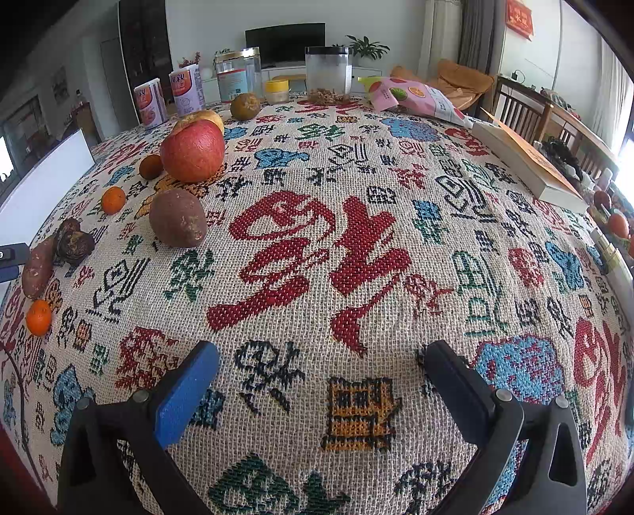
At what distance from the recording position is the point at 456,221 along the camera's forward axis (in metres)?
0.17

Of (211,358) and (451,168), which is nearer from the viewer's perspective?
(211,358)

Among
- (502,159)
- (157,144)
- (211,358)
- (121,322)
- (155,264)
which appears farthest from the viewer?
(157,144)

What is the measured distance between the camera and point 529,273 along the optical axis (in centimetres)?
13.6

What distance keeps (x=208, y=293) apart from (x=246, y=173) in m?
0.12

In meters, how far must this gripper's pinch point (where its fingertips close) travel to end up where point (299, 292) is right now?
0.03

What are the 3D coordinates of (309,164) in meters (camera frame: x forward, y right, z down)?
(0.218, -0.011, -0.104)

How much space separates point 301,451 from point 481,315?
0.397 feet

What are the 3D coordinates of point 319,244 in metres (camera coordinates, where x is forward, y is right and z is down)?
(0.154, -0.001, -0.018)

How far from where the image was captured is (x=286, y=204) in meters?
0.18

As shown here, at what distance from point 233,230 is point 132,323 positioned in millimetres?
96

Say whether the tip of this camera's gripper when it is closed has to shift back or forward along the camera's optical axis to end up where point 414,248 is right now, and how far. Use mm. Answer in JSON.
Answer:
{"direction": "forward", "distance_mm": 22}

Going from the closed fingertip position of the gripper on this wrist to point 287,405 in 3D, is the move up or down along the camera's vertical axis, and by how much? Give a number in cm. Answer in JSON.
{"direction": "down", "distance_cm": 2.2}

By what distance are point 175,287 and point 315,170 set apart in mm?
143

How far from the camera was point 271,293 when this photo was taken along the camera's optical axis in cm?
13.3

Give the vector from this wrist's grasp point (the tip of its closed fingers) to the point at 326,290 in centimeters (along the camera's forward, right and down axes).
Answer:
(0.4, 0.2, -2.7)

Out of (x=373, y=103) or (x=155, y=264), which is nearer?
(x=155, y=264)

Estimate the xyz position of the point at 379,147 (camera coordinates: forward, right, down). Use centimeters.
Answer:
(24.2, 6.6, -14.0)

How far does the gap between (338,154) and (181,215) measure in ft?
0.55

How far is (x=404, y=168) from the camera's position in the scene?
0.701 feet

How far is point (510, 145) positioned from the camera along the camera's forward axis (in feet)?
0.79

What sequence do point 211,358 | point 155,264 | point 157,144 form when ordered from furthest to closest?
1. point 157,144
2. point 155,264
3. point 211,358

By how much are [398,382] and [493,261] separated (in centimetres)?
11.5

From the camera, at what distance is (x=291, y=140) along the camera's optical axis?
0.26 m

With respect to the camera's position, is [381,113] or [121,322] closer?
[121,322]

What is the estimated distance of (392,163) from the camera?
223 mm

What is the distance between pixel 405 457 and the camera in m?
0.08
